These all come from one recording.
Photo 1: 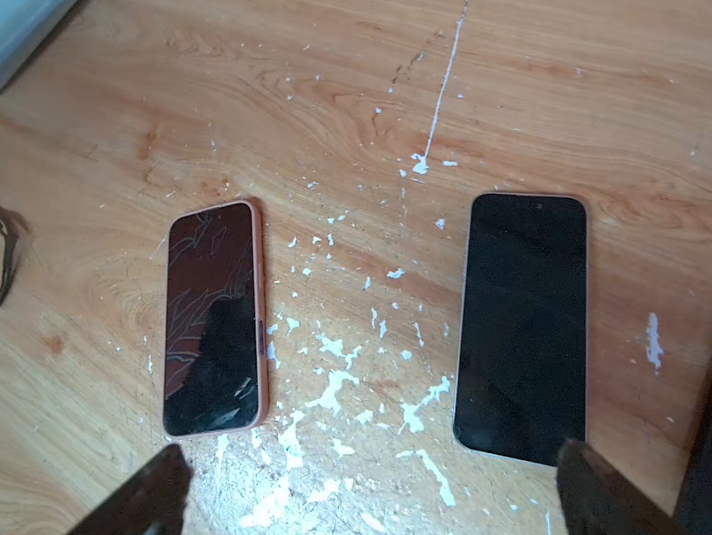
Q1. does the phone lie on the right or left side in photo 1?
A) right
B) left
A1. A

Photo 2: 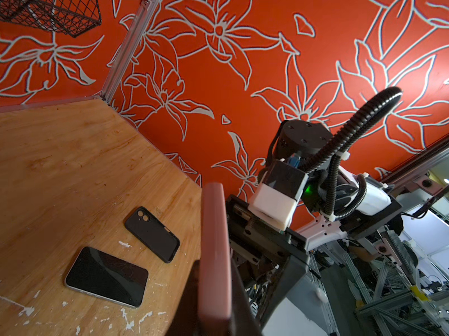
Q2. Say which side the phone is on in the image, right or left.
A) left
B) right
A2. A

